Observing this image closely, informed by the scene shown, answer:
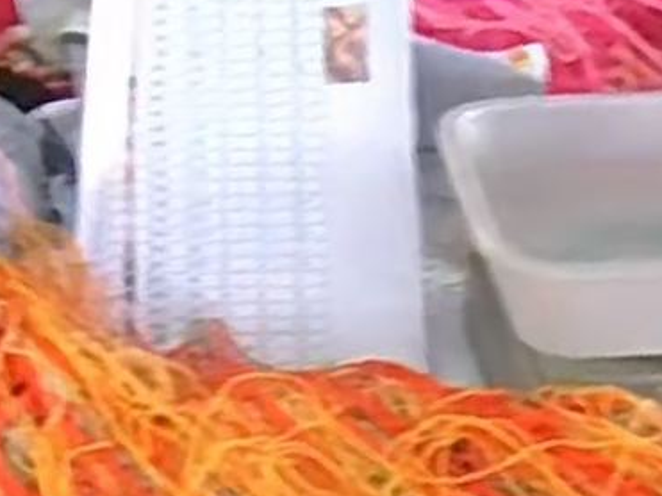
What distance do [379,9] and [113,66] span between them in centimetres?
15.3

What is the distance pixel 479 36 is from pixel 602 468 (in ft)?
1.592

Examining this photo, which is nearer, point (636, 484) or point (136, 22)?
point (636, 484)

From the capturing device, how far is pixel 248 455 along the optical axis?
24.02 inches

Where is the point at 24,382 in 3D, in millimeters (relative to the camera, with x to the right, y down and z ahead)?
(-142, 62, 603)

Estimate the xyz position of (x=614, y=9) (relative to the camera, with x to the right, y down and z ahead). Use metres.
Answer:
(0.222, -0.187, 1.051)

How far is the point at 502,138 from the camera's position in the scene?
0.843 meters

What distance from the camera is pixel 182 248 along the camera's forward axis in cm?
74.3

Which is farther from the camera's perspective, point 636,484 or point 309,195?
point 309,195

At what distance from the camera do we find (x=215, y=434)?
2.032ft

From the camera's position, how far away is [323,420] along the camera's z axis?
64.2 cm

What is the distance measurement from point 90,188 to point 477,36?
1.358 ft

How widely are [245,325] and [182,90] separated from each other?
0.139 meters

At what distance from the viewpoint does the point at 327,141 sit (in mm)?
746

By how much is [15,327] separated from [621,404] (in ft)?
0.949

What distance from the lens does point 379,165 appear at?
2.441ft

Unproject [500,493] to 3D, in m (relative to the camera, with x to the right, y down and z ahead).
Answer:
(0.078, 0.114, 0.619)

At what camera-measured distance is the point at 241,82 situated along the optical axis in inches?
29.59

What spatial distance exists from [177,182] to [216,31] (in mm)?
90

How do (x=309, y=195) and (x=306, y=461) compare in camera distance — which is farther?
(x=309, y=195)

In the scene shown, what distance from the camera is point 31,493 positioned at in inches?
22.69
